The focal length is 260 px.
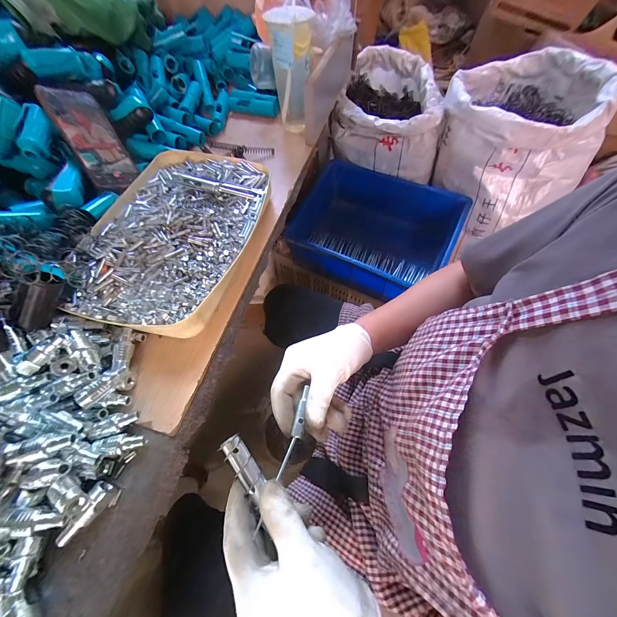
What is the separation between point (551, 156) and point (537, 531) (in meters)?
0.73

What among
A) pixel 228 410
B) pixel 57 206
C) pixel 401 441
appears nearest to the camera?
pixel 401 441

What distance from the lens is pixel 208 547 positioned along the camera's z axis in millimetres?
593

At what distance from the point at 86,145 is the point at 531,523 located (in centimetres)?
66.1

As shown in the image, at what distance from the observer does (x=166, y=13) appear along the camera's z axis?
74.3 cm

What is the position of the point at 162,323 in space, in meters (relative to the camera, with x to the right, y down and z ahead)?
(-0.170, 0.017, 0.306)

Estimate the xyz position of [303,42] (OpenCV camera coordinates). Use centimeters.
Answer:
(-1.0, -49.6, 49.1)

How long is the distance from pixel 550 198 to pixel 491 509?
0.78 meters

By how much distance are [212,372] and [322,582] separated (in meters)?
0.23

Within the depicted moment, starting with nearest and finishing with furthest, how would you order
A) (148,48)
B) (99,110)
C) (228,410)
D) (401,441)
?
(401,441), (99,110), (148,48), (228,410)

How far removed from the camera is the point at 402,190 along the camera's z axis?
0.78 meters

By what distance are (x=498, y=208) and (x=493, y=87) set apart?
51.8 centimetres

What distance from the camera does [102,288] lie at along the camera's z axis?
33.0cm

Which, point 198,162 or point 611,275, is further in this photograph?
point 198,162

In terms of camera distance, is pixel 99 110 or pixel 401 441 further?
pixel 99 110

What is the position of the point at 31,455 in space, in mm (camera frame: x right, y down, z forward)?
(-256, 136, 243)

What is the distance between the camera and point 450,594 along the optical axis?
176 millimetres

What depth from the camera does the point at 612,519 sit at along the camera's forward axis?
130mm

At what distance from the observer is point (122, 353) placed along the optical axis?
1.056 ft

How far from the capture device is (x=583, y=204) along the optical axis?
211 millimetres

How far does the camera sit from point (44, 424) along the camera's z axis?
271 millimetres

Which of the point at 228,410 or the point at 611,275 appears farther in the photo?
the point at 228,410

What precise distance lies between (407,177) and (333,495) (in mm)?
801
